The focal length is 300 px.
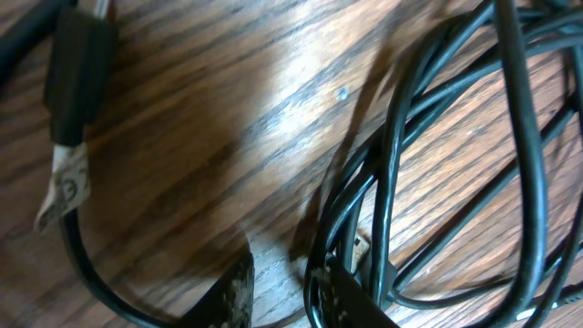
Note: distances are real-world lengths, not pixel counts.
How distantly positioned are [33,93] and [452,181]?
0.127m

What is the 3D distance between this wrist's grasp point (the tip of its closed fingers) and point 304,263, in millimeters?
10

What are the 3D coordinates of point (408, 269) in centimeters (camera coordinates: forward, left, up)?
(11.8, -4.6, -4.2)

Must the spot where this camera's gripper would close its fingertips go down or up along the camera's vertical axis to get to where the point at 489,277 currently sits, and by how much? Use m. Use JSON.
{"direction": "down", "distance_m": 0.020}

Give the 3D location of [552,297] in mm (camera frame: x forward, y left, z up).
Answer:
(138, -122, -63)

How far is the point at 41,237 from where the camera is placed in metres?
0.075

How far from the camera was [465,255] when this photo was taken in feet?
0.420

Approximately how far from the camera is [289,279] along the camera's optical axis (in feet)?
0.340

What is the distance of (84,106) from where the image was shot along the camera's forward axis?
0.205 feet

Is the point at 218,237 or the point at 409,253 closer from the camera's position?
the point at 218,237

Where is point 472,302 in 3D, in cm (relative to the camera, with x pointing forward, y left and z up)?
(14.2, -8.7, -6.7)

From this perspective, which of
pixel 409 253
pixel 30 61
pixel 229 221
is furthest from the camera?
pixel 409 253

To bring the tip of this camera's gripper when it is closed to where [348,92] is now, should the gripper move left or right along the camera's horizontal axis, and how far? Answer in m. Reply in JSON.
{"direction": "right", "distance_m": 0.017}

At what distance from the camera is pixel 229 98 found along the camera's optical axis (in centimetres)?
7.7

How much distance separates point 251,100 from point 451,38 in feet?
0.194

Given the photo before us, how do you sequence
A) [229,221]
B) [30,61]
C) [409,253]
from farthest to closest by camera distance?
1. [409,253]
2. [229,221]
3. [30,61]

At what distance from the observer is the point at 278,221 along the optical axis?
0.310ft

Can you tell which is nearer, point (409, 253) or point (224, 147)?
point (224, 147)

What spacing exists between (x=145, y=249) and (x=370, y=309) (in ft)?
0.208

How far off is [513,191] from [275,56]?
0.114m

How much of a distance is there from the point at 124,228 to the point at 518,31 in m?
0.110

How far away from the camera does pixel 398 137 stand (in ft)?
0.279

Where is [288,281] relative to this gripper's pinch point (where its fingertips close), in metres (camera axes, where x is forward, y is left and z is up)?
(0.009, 0.001, -0.007)

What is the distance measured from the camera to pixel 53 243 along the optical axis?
0.252ft

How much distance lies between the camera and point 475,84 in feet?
0.321

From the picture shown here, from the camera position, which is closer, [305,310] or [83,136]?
[83,136]

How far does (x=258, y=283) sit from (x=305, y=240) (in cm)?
2.2
